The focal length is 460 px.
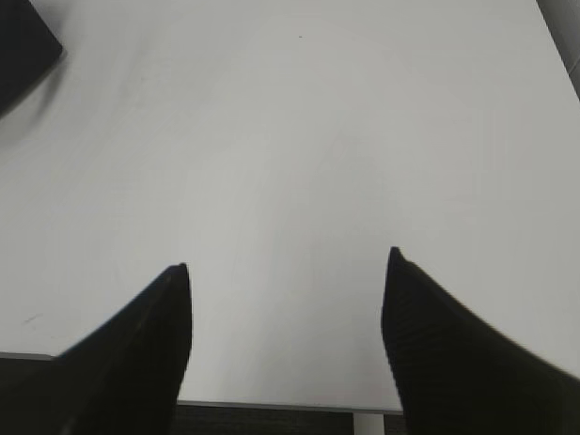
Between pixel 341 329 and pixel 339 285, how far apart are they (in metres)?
0.03

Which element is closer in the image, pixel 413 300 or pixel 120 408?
pixel 120 408

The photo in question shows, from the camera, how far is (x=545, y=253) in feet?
1.24

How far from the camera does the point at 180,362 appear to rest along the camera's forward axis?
0.364ft

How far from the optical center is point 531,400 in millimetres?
66

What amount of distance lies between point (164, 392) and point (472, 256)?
0.33m

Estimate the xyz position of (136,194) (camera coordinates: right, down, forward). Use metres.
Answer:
(-0.131, -0.019, 0.397)

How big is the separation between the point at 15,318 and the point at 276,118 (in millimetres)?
273

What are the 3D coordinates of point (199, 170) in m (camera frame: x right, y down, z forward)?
(-0.081, -0.042, 0.413)

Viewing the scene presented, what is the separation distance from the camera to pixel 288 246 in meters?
0.38

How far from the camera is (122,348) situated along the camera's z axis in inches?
3.19

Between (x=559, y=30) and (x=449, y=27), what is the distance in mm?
155

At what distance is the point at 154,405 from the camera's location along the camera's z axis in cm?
9.3

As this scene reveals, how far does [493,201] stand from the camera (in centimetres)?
40.2

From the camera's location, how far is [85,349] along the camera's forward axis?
81mm

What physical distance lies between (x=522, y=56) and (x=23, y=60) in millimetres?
514

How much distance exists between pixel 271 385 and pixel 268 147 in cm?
20.9

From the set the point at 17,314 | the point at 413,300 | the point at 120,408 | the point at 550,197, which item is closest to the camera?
the point at 120,408

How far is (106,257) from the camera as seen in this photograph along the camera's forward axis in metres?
0.37

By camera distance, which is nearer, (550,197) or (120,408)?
(120,408)

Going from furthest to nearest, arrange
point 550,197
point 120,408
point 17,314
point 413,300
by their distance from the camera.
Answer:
point 550,197 → point 17,314 → point 413,300 → point 120,408

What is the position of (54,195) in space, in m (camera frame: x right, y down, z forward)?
(-0.200, -0.019, 0.395)

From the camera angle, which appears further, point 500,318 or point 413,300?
point 500,318
